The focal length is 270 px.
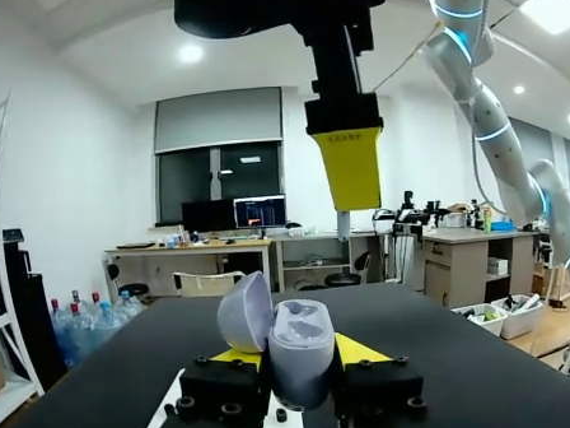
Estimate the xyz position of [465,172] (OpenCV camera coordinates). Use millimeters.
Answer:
(2115, -534, 2636)

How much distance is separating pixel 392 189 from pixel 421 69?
1.403 meters

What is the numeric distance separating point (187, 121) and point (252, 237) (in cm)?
164.7

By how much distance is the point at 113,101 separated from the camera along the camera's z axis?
2361 mm

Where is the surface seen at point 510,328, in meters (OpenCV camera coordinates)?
(1.408, 0.684, 1.112)

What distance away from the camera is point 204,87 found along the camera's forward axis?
2.731m

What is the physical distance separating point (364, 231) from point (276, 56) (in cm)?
188.8

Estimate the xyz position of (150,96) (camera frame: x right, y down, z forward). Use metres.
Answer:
(-1.596, -1.415, 2.679)

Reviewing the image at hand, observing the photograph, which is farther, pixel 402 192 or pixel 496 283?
pixel 402 192

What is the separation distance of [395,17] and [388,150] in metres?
1.582

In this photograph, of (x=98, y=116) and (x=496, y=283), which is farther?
(x=98, y=116)

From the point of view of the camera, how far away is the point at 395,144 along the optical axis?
285.1 cm

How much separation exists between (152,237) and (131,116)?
4.981 feet

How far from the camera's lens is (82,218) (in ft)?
6.284

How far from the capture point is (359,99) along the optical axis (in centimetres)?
8.7

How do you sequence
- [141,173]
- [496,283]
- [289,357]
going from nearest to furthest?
1. [289,357]
2. [496,283]
3. [141,173]

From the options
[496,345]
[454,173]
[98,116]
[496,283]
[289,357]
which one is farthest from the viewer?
[454,173]

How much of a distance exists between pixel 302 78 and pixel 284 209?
1.478 m

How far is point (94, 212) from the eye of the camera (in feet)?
6.919

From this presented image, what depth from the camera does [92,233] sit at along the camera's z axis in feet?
6.699

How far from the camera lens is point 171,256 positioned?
2.709 m

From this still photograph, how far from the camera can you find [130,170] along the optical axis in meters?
2.794

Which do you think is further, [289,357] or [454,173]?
[454,173]
